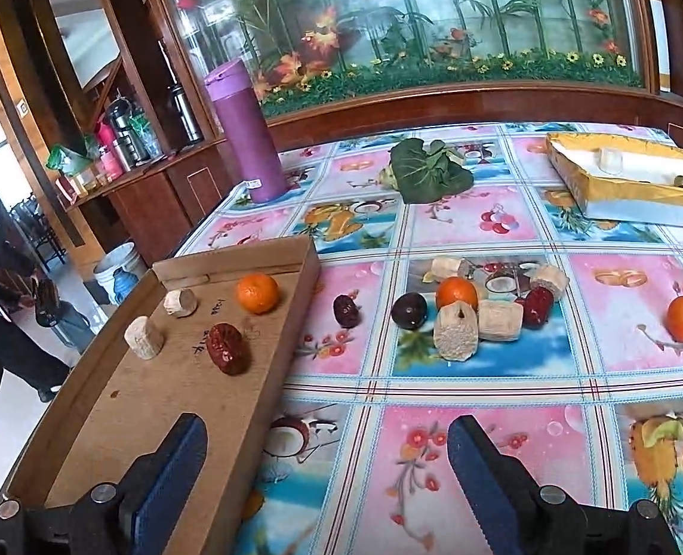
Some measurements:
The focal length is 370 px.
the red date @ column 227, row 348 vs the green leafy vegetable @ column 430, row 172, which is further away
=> the green leafy vegetable
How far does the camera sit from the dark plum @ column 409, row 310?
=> 25.4 cm
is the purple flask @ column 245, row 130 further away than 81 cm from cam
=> no
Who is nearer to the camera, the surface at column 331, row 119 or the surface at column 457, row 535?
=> the surface at column 457, row 535
